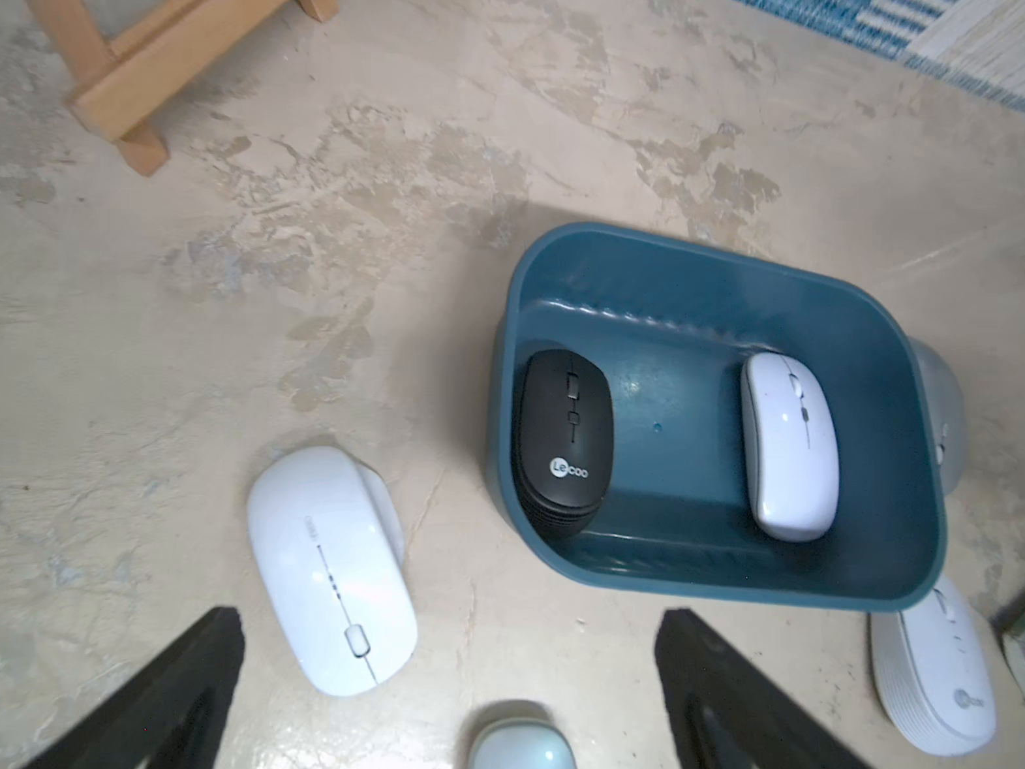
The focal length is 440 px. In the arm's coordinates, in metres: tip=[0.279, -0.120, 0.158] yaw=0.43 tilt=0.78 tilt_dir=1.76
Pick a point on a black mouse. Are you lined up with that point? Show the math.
Black mouse: at (564, 417)
Going straight down, the gripper lands at: (397, 570)
Offset right in the picture ≈ 0.086 m
Offset up in the picture ≈ 0.070 m
Picture right, in the arm's axes = (cos(yaw), sin(yaw)) = (cos(0.43), sin(0.43)) = (0.909, 0.417)
Picture up, in the arm's axes = (-sin(yaw), cos(yaw)) = (-0.417, 0.909)
Move = offset right × picture right + offset up × picture up = 0.086 × (0.909, 0.417) + 0.070 × (-0.417, 0.909) = (0.049, 0.099) m
Goal = tip + move = (0.279, -0.120) + (0.049, 0.099) = (0.328, -0.021) m
Distance to move = √(0.049² + 0.099²) = 0.110 m
Lined up (within 0.02 m)? 0.110 ≥ 0.02, so no
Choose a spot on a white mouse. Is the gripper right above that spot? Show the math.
White mouse: at (325, 529)
Going straight down, the gripper lands at: (397, 570)
Offset right in the picture ≈ -0.033 m
Offset up in the picture ≈ 0.017 m
Picture right, in the arm's axes = (cos(yaw), sin(yaw)) = (cos(0.43), sin(0.43)) = (0.909, 0.417)
Picture up, in the arm's axes = (-sin(yaw), cos(yaw)) = (-0.417, 0.909)
Move = offset right × picture right + offset up × picture up = -0.033 × (0.909, 0.417) + 0.017 × (-0.417, 0.909) = (-0.037, 0.002) m
Goal = tip + move = (0.279, -0.120) + (-0.037, 0.002) = (0.242, -0.118) m
Distance to move = √((-0.037)² + 0.002²) = 0.037 m
Lined up (within 0.02 m)? 0.037 ≥ 0.02, so no
